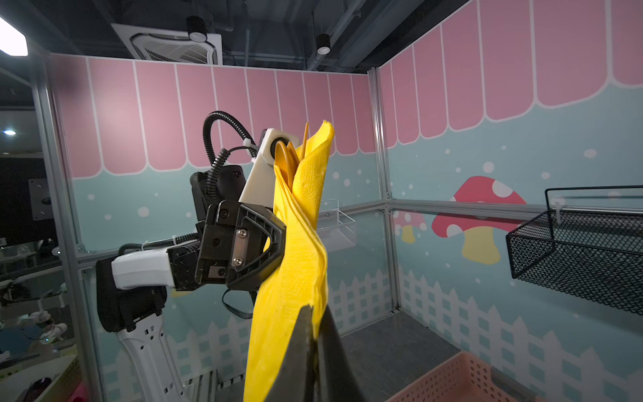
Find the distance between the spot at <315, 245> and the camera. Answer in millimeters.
99 millimeters

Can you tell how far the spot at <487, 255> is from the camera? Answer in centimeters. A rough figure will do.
63 centimeters

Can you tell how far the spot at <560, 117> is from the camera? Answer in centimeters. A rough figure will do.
46 centimeters

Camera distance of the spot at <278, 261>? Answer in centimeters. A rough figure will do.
15 centimeters

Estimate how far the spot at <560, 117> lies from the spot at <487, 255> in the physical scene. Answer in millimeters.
350 millimeters

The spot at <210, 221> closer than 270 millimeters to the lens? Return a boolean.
true

